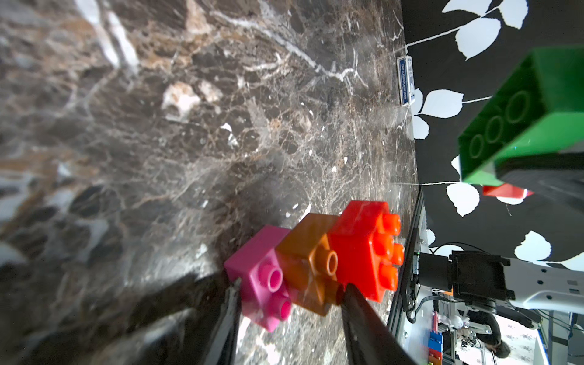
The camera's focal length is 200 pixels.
Query: Depth-wise, which is further back, the spot at pixel column 414, row 170 or the spot at pixel column 332, row 292?
1) the spot at pixel column 332, row 292
2) the spot at pixel column 414, row 170
Result: 2
Query: Length of the straight line joining the spot at pixel column 332, row 292 and the spot at pixel column 316, row 238?
1) 39 mm
2) 125 mm
3) 22 mm
4) 70 mm
Result: 3
Query: What's the distance from my viewpoint to the spot at pixel column 359, row 290?
1) 21 mm
2) 42 mm
3) 86 mm
Result: 3
Query: What is the distance between the spot at pixel column 359, row 290 and the spot at pixel column 414, row 170, measured point to point?
1) 290 mm
2) 574 mm
3) 2251 mm
4) 1137 mm
Result: 2
Query: In the actual world, the spot at pixel column 519, row 47 is how far from the spot at pixel column 324, row 205?
1) 646 mm
2) 318 mm
Result: 1
Query: Check the photo: how much farther is the spot at pixel column 473, row 293 than the spot at pixel column 324, row 205?
1) 338 mm
2) 101 mm
3) 618 mm
4) 185 mm
Result: 4
Query: For this image, determine the depth of the spot at pixel column 316, row 238.
1) 189 mm
2) 797 mm
3) 92 mm
4) 388 mm
Result: 3
